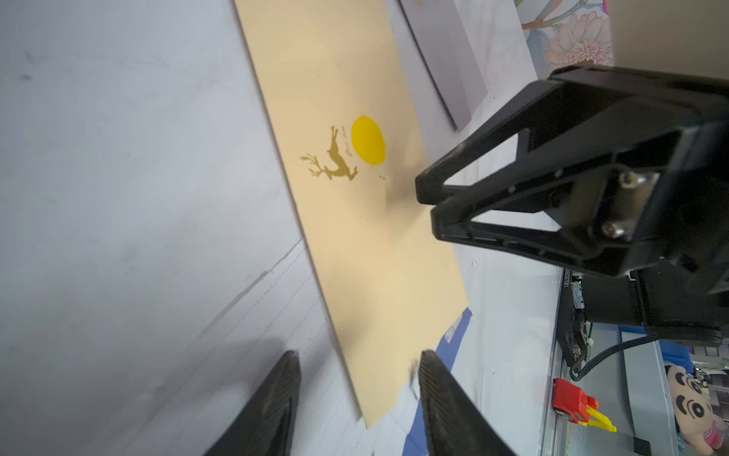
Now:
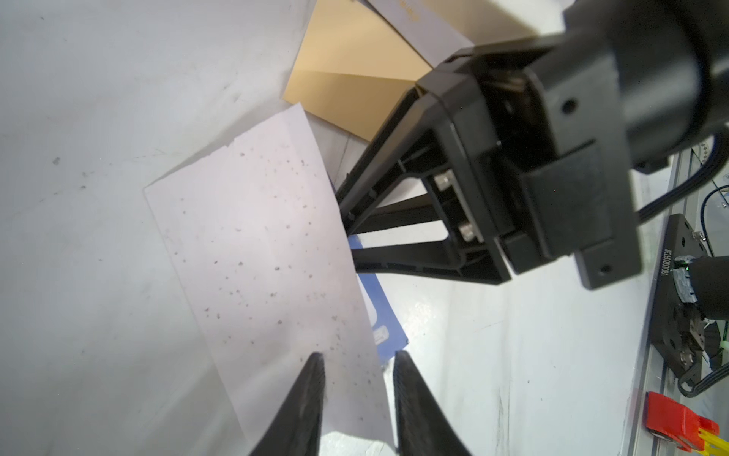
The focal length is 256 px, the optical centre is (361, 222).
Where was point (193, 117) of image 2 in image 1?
[214, 30]
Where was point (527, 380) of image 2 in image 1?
[493, 372]
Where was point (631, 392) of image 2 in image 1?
[547, 379]
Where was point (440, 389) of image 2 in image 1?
hidden
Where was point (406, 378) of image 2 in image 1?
on the gripper
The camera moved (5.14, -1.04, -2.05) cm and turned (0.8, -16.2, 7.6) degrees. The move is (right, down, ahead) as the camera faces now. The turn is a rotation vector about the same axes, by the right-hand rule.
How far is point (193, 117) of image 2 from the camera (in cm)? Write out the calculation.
Same point in image 1: (214, 30)
Lens distortion: small, but non-square pixels can throw off triangulation
Estimated depth ≈ 13.1 cm
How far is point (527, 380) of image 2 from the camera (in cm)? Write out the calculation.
Same point in image 1: (493, 372)
Lens distortion: small, but non-square pixels can throw off triangulation
Estimated depth ≈ 18.1 cm
